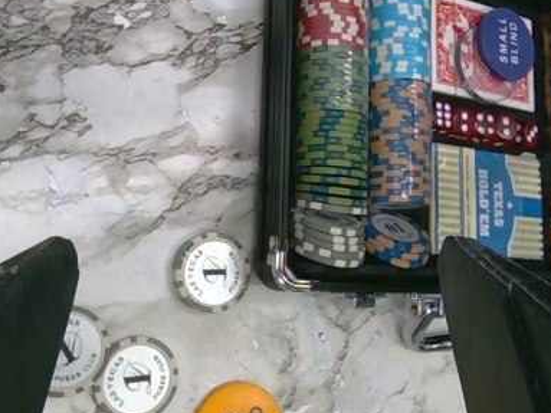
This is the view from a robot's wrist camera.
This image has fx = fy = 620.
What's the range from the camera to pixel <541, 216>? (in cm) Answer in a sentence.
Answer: It's roughly 39.6 cm from the lens.
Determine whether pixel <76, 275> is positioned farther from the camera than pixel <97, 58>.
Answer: No.
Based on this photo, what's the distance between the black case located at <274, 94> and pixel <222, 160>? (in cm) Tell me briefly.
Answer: Close to 4.4 cm.
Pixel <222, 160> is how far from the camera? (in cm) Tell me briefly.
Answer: 33.0 cm or so.
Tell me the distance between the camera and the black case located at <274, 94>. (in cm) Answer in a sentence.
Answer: It's 32.2 cm away.
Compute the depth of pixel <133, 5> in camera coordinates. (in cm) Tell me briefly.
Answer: 31.6 cm or so.
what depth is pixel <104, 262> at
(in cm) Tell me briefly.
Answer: About 29.9 cm from the camera.
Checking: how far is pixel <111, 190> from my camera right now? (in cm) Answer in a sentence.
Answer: It's 30.3 cm away.
